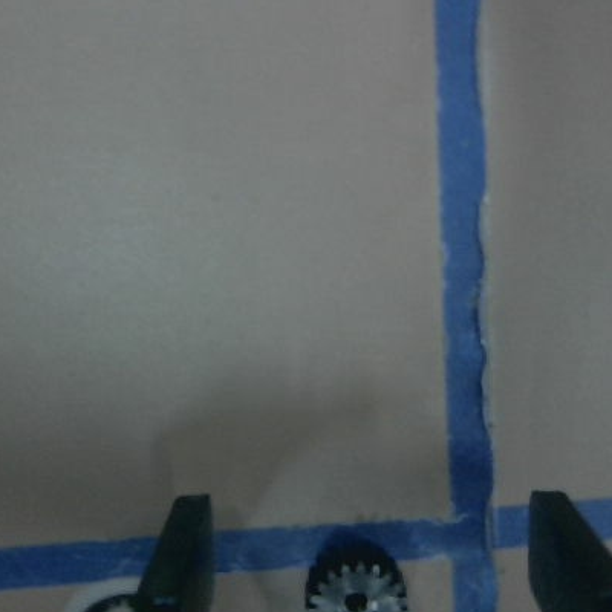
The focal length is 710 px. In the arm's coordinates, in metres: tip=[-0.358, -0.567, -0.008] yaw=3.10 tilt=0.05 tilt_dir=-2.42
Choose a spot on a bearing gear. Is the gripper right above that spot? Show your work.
Bearing gear: at (354, 602)
Where the gripper would land: (368, 523)
Offset right in the image ≈ -0.003 m
Offset up in the image ≈ -0.015 m
Image right, in the arm's axes = (cos(yaw), sin(yaw)) = (cos(3.10), sin(3.10)) = (-0.999, 0.042)
Image up, in the arm's axes = (-sin(yaw), cos(yaw)) = (-0.042, -0.999)
Move = offset right · image right + offset up · image up = -0.003 · (-0.999, 0.042) + (-0.015) · (-0.042, -0.999) = (0.004, 0.015) m
New position = tip + move = (-0.358, -0.567) + (0.004, 0.015) = (-0.354, -0.552) m
Distance to move = √(0.004² + 0.015²) = 0.016 m
Lined up (within 0.02 m)? 0.016 < 0.02, so yes
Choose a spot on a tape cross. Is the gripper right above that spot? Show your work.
Tape cross: at (472, 524)
Where the gripper would land: (368, 523)
Offset right in the image ≈ 0.023 m
Offset up in the image ≈ 0.000 m
Image right, in the arm's axes = (cos(yaw), sin(yaw)) = (cos(3.10), sin(3.10)) = (-0.999, 0.042)
Image up, in the arm's axes = (-sin(yaw), cos(yaw)) = (-0.042, -0.999)
Move = offset right · image right + offset up · image up = 0.023 · (-0.999, 0.042) + 0.000 · (-0.042, -0.999) = (-0.023, 0.001) m
New position = tip + move = (-0.358, -0.567) + (-0.023, 0.001) = (-0.381, -0.566) m
Distance to move = √((-0.023)² + 0.001²) = 0.023 m
Lined up (within 0.02 m)? 0.023 ≥ 0.02, so no
